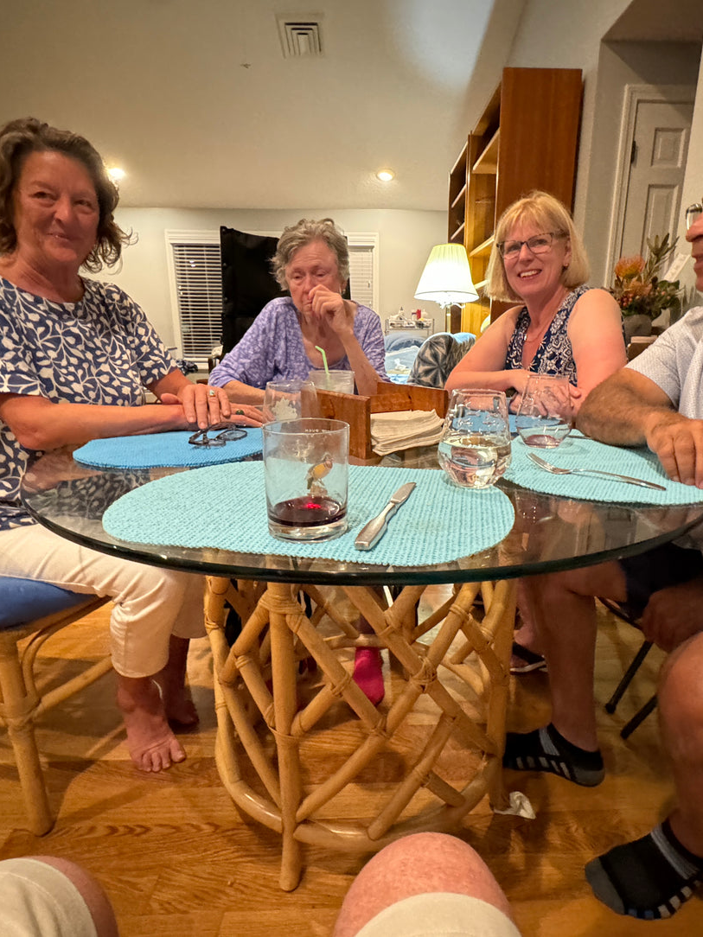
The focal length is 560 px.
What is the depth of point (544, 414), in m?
1.10
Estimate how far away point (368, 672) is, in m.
1.50
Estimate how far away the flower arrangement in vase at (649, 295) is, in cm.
203.7
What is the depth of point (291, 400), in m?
1.11
